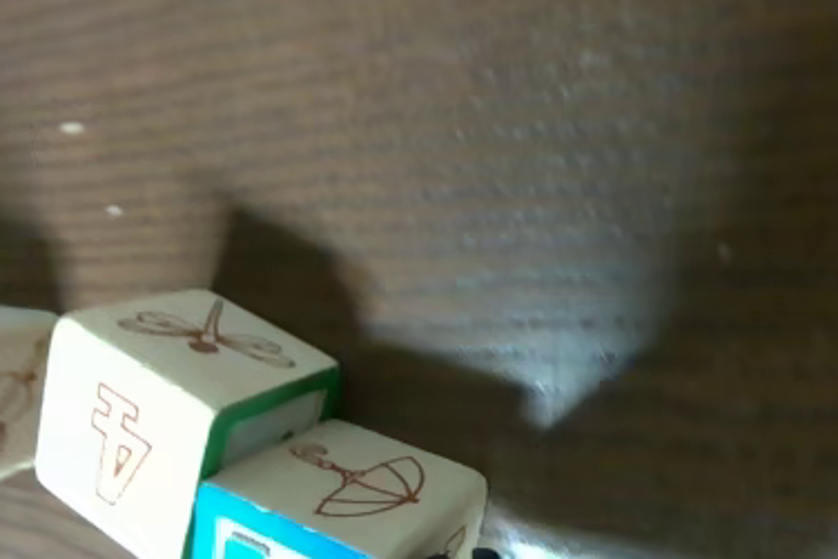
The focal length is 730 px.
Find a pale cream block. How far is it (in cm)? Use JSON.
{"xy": [186, 384], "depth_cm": 9.7}
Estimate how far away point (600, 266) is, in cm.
9.5
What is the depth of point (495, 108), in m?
0.097
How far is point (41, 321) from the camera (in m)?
0.140
